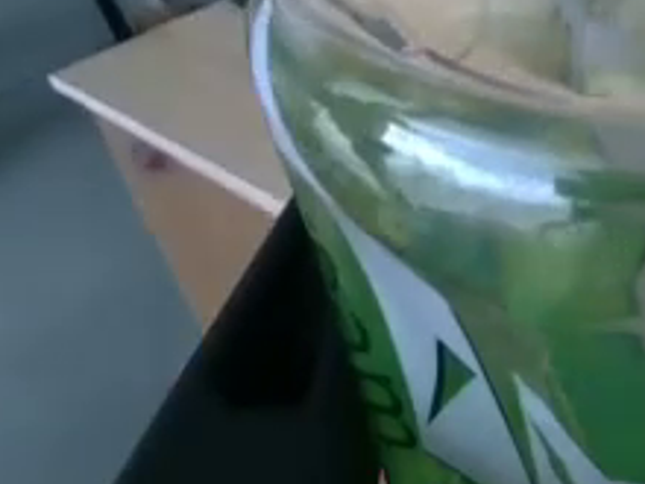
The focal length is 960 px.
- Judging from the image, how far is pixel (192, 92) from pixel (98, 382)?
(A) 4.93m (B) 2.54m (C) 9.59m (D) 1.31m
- D
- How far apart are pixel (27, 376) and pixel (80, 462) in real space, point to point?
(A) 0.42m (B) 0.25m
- A
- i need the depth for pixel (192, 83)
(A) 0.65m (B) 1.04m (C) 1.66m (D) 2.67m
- B
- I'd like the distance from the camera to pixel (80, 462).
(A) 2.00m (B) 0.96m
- A
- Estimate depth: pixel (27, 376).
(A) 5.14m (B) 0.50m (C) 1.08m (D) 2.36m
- D
